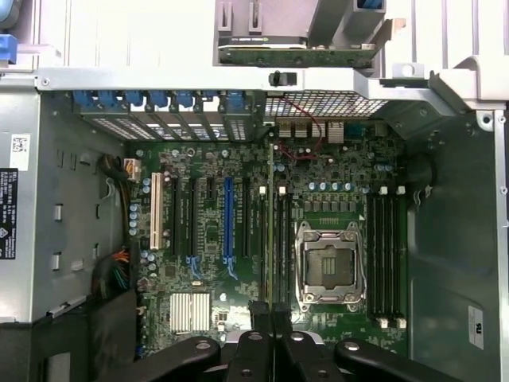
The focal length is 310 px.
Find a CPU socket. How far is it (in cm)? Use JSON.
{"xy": [329, 272], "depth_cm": 35.5}
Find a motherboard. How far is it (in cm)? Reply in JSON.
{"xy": [290, 219], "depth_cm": 35.8}
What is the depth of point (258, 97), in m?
0.26
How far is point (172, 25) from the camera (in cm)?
39.0
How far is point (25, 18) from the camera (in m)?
0.39
